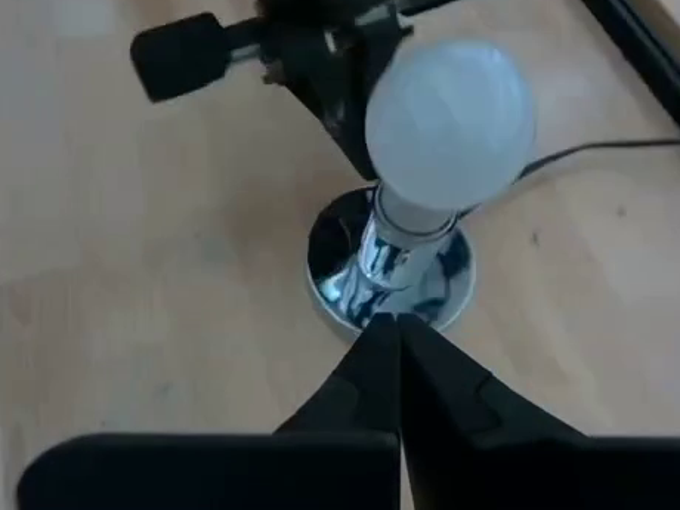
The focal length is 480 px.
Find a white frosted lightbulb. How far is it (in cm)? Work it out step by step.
Pixel: (450, 116)
Edges: (450, 42), (450, 210)
Size in the image = 210 - 42 = 168 px
Real size ≈ 5.6 cm
Distance from the camera = focal length × real size / size in the image = 480 × 5.6 / 168 = 16.0 cm
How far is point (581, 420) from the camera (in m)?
0.26
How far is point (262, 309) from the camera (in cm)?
26.9
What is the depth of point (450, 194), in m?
0.17
